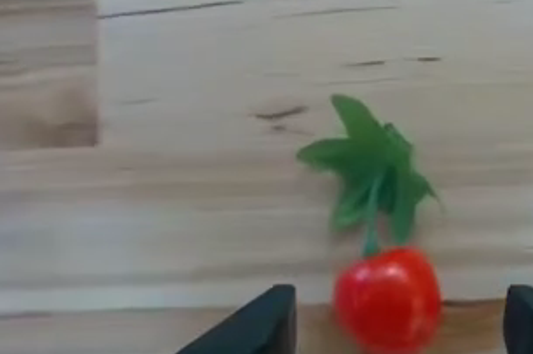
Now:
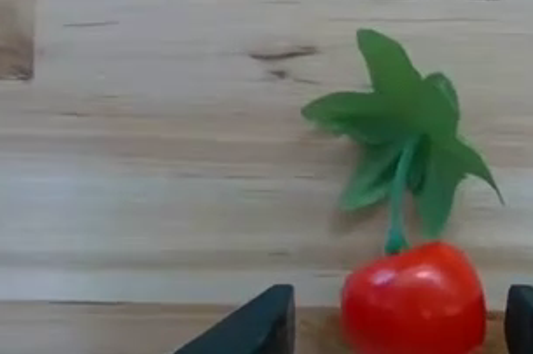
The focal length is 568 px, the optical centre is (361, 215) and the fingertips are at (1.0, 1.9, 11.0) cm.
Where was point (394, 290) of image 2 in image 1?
[370, 286]
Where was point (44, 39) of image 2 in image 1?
[106, 114]
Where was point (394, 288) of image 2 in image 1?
[370, 285]
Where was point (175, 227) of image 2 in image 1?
[206, 248]
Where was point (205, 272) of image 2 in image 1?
[230, 282]
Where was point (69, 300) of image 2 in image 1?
[126, 309]
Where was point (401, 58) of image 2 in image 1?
[364, 113]
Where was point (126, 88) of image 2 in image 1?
[166, 146]
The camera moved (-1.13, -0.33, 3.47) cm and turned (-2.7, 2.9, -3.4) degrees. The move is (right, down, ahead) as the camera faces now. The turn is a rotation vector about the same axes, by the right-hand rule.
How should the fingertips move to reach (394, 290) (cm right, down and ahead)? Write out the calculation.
Match in image 1: (370, 286)
Lens distortion: small
Corrected for the turn = (370, 286) rotated by (2.7, -2.9, 3.4) degrees = (338, 259)
Parallax in x = 338 − 394 = -56 px
Pixels from centre = 338 − 361 = -23 px
Depth = (focal length × move right − pixels from centre × move ahead) / parallax = (568 × (-1.13) − (-23) × 3.47) / (-56) = (-641.84 − (-79.81)) / (-56) = -562.03 / (-56) = 10.0 cm
Right of the camera = (x − centre x) × depth / focal length = (394 − 361) × 10.0 / 568 = 0.6 cm
Down from the camera = (y − centre y) × depth / focal length = (290 − 215) × 10.0 / 568 = 1.3 cm
From the fingertips = (right, down, depth) − fingertips = (0.6, 1.3, 10.0) − (1.0, 1.9, 11.0) = (-0.4, -0.6, -1.0) cm
Would the fingertips close on that exact spot? yes
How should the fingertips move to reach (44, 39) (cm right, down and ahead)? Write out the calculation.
Match in image 1: (106, 114)
Lens distortion: small
Corrected for the turn = (106, 114) rotated by (2.7, -2.9, 3.4) degrees = (75, 67)
Parallax in x = 75 − 44 = 31 px
Pixels from centre = 75 − 361 = -286 px
Depth = (focal length × move right − pixels from centre × move ahead) / parallax = (568 × (-1.13) − (-286) × 3.47) / 31 = (-641.84 − (-992.42)) / 31 = 350.58 / 31 = 11.3 cm
Right of the camera = (x − centre x) × depth / focal length = (44 − 361) × 11.3 / 568 = -6.3 cm
Down from the camera = (y − centre y) × depth / focal length = (39 − 215) × 11.3 / 568 = -3.5 cm
From the fingertips = (right, down, depth) − fingertips = (-6.3, -3.5, 11.3) − (1.0, 1.9, 11.0) = (-7.3, -5.4, 0.3) cm
Would the fingertips close on that exact spot? no
